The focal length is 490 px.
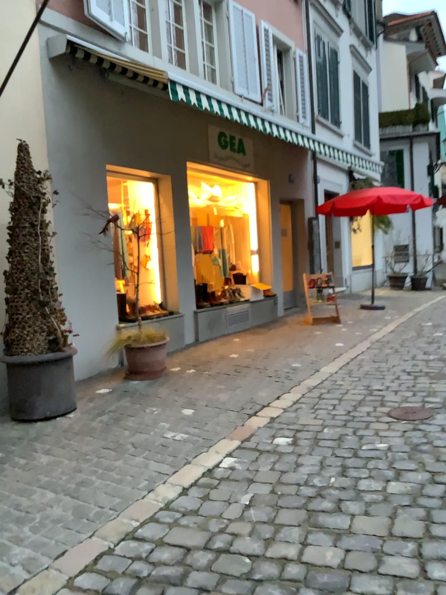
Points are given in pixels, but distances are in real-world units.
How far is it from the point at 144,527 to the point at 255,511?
54cm

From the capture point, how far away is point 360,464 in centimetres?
278

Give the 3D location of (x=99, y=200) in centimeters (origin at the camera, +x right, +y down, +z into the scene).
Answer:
(-120, -90, 486)

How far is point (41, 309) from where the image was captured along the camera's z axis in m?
3.90

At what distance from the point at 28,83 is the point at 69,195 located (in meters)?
1.02

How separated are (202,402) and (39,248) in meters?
1.79

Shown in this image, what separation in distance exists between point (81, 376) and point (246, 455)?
8.14 ft

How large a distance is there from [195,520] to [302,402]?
5.94ft

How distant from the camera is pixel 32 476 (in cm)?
292

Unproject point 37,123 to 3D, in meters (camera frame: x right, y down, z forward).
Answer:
(-1.67, -1.51, 4.45)

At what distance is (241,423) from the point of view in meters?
3.62

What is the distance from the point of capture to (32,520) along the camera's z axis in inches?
96.9

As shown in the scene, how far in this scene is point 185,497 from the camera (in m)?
2.62

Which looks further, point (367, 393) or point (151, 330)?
point (151, 330)

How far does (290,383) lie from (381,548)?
245 cm

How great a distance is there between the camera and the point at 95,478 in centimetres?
285

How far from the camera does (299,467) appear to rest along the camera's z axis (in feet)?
9.31

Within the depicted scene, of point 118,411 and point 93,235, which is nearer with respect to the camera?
point 118,411

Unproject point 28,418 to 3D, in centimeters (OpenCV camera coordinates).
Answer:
(-151, 99, 382)

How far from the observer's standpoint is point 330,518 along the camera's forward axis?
89.9 inches
